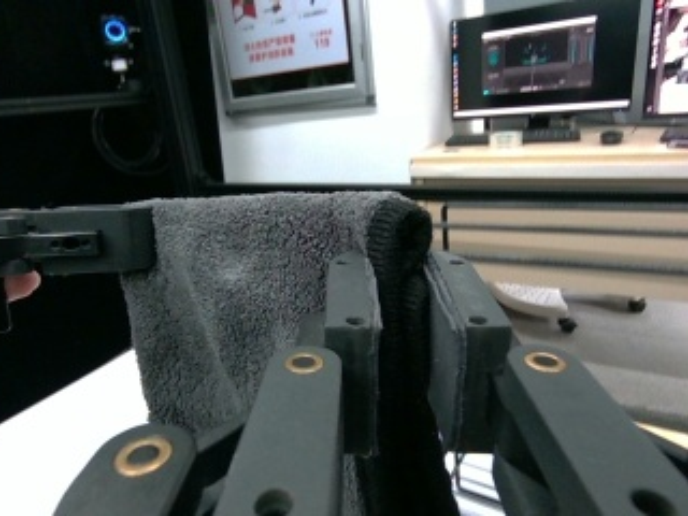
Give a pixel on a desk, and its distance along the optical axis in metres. 611,164, 1.21 m
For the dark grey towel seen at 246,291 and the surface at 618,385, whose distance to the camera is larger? surface at 618,385
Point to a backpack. Backpack not visible.
